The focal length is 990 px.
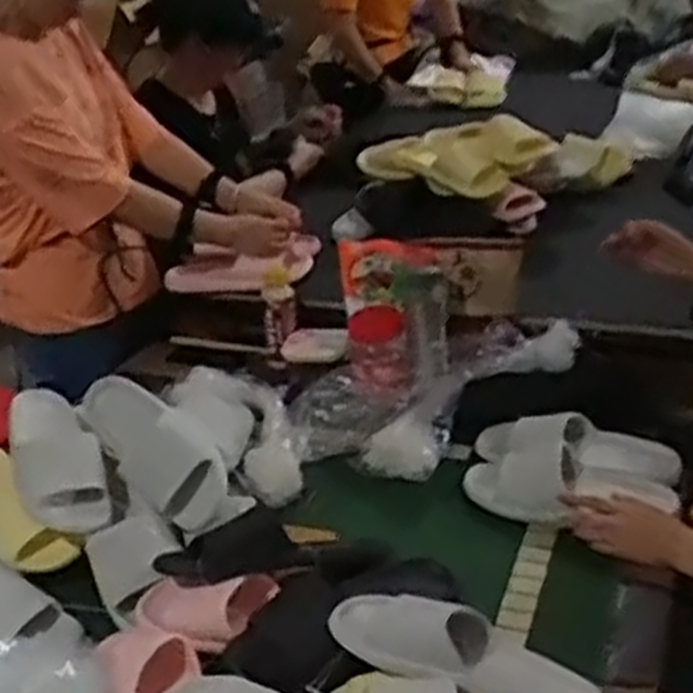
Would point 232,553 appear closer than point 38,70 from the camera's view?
Yes

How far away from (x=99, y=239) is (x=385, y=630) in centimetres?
114.8

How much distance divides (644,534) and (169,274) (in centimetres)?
111.5

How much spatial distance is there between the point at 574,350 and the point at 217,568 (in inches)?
32.22

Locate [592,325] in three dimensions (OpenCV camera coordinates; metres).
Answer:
(0.439, -0.037, 1.778)

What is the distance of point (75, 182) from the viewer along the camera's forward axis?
1.819 metres

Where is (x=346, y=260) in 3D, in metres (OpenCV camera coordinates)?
(0.000, -0.157, 1.827)

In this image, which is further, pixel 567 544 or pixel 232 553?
pixel 567 544

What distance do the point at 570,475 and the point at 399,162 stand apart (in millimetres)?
1028

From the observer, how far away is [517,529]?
1467mm

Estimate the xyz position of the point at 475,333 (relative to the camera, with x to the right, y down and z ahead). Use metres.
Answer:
(0.224, -0.022, 1.729)

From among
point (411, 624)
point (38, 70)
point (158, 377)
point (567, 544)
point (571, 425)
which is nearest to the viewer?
point (411, 624)

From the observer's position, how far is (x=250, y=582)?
3.933ft

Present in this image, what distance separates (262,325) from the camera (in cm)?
192.3

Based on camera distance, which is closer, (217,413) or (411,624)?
(411,624)

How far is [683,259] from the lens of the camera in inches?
64.11

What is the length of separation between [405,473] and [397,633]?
0.510 metres

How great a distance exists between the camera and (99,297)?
2014 millimetres

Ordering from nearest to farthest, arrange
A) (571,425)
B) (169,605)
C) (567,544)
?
1. (169,605)
2. (567,544)
3. (571,425)

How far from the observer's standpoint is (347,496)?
1486 millimetres

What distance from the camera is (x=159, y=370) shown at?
1978mm

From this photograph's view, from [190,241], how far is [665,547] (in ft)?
3.524

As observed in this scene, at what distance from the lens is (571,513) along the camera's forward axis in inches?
53.13
